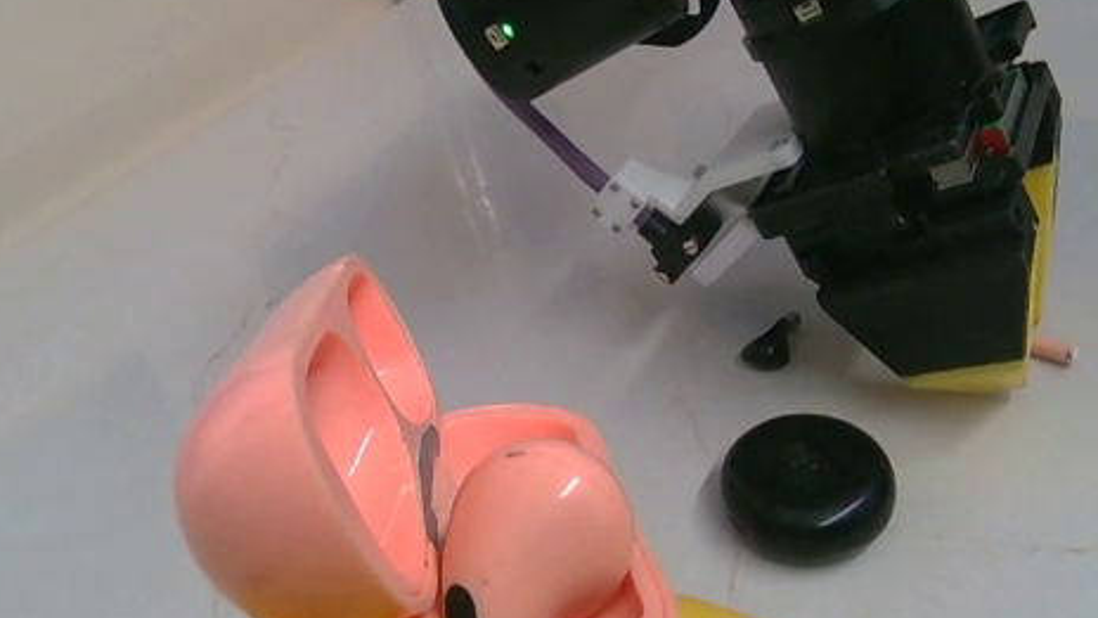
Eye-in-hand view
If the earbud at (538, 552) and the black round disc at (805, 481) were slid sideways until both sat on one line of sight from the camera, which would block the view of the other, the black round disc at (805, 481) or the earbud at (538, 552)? the earbud
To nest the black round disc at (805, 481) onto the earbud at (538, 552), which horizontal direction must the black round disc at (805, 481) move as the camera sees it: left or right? left
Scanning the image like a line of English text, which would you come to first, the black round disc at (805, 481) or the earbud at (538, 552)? the earbud
